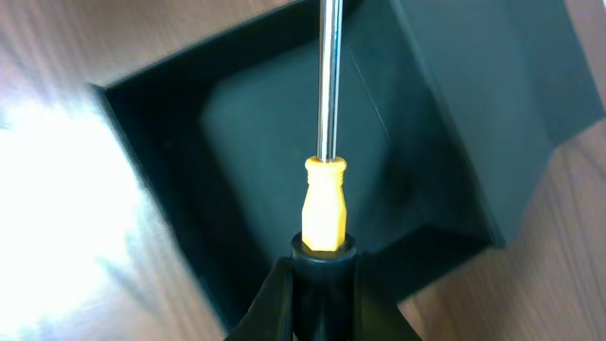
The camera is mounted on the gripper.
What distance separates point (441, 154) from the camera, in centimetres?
roughly 22.1 centimetres
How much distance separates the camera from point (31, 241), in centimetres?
roughly 22.1 centimetres
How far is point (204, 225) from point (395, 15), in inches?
roughly 7.9 inches
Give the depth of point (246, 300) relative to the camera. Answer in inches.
roughly 9.7 inches
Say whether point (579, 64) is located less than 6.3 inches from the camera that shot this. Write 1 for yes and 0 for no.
0
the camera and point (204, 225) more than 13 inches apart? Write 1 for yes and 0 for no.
0
